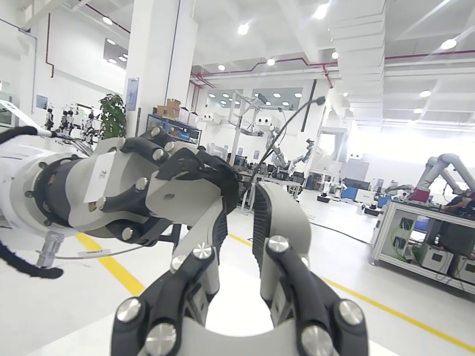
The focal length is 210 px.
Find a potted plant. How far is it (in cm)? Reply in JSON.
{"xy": [111, 104], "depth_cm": 472.3}
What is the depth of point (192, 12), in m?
4.543
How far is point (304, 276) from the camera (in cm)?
7.3
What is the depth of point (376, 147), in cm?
652.3
